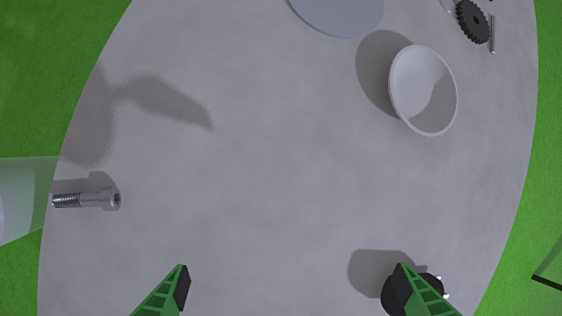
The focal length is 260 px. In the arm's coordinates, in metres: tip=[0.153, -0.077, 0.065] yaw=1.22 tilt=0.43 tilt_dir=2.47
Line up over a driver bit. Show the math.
Driver bit: pixel (493, 35)
Spot straight below the gripper: (269, 226)
Error right in the image: about 0.283 m
Error up in the image: about 0.214 m
Image right, in the arm's axes = (cos(yaw), sin(yaw)) = (cos(1.22), sin(1.22)) = (0.344, 0.939)
Image up, in the arm's axes = (-sin(yaw), cos(yaw)) = (-0.939, 0.344)
Move = error right * image right + error up * image up = 0.283 * (0.344, 0.939) + 0.214 * (-0.939, 0.344) = (-0.104, 0.339) m
Target = tip + move = (0.153, -0.077) + (-0.104, 0.339) = (0.049, 0.262) m
Length of the move = sqrt((-0.104)^2 + 0.339^2) = 0.355 m
Lined up before the move (within 0.02 m)? 0.355 >= 0.02, so no
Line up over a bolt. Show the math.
Bolt: pixel (89, 199)
Spot straight below the gripper: (269, 226)
Error right in the image: about -0.138 m
Error up in the image: about 0.020 m
Image right, in the arm's axes = (cos(yaw), sin(yaw)) = (cos(1.22), sin(1.22)) = (0.344, 0.939)
Image up, in the arm's axes = (-sin(yaw), cos(yaw)) = (-0.939, 0.344)
Move = error right * image right + error up * image up = -0.138 * (0.344, 0.939) + 0.020 * (-0.939, 0.344) = (-0.066, -0.123) m
Target = tip + move = (0.153, -0.077) + (-0.066, -0.123) = (0.087, -0.200) m
Length of the move = sqrt((-0.066)^2 + (-0.123)^2) = 0.140 m
Lined up before the move (within 0.02 m)? 0.140 >= 0.02, so no
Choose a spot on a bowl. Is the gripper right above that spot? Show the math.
Bowl: pixel (423, 91)
Spot straight below the gripper: (269, 226)
Error right in the image: about 0.142 m
Error up in the image: about 0.117 m
Image right, in the arm's axes = (cos(yaw), sin(yaw)) = (cos(1.22), sin(1.22)) = (0.344, 0.939)
Image up, in the arm's axes = (-sin(yaw), cos(yaw)) = (-0.939, 0.344)
Move = error right * image right + error up * image up = 0.142 * (0.344, 0.939) + 0.117 * (-0.939, 0.344) = (-0.061, 0.174) m
Target = tip + move = (0.153, -0.077) + (-0.061, 0.174) = (0.092, 0.097) m
Length of the move = sqrt((-0.061)^2 + 0.174^2) = 0.184 m
Lined up (within 0.02 m)? 0.184 >= 0.02, so no
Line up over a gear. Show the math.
Gear: pixel (467, 24)
Spot straight below the gripper: (269, 226)
Error right in the image: about 0.221 m
Error up in the image: about 0.209 m
Image right, in the arm's axes = (cos(yaw), sin(yaw)) = (cos(1.22), sin(1.22)) = (0.344, 0.939)
Image up, in the arm's axes = (-sin(yaw), cos(yaw)) = (-0.939, 0.344)
Move = error right * image right + error up * image up = 0.221 * (0.344, 0.939) + 0.209 * (-0.939, 0.344) = (-0.120, 0.279) m
Target = tip + move = (0.153, -0.077) + (-0.120, 0.279) = (0.033, 0.202) m
Length of the move = sqrt((-0.120)^2 + 0.279^2) = 0.304 m
Lined up before the move (within 0.02 m)? 0.304 >= 0.02, so no
